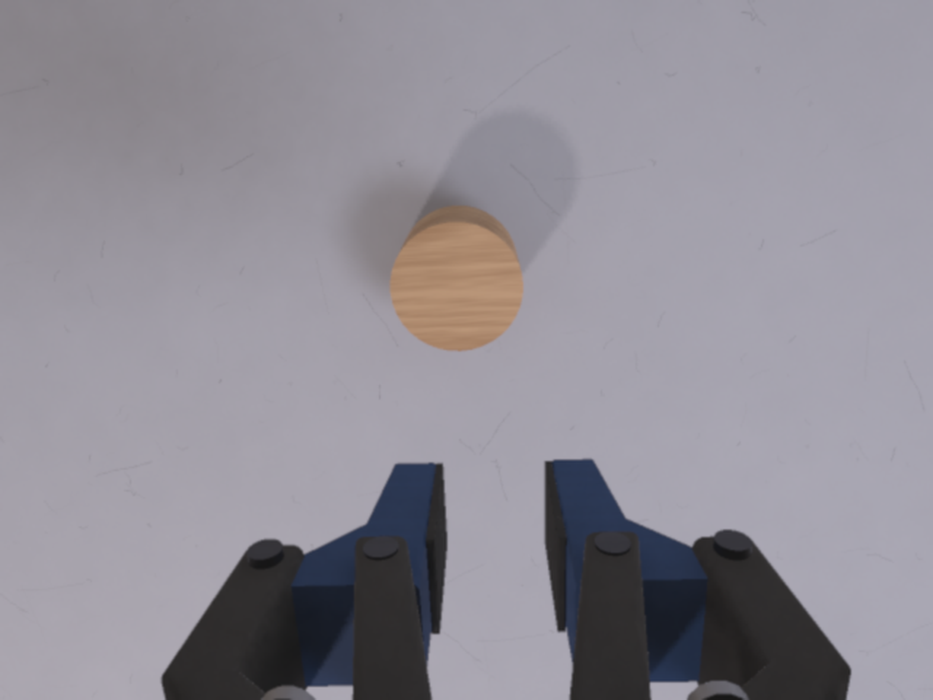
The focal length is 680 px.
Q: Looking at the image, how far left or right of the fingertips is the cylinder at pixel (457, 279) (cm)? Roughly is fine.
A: Left by 1 centimetre
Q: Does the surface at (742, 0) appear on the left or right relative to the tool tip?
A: Right
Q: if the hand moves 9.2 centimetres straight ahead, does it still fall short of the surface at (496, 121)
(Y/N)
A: Y
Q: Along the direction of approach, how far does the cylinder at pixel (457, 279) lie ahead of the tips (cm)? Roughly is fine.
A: Roughly 10 centimetres
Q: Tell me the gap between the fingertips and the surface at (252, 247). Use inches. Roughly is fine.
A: Roughly 6 inches
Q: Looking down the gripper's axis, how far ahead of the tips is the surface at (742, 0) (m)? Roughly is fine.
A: Roughly 0.13 metres
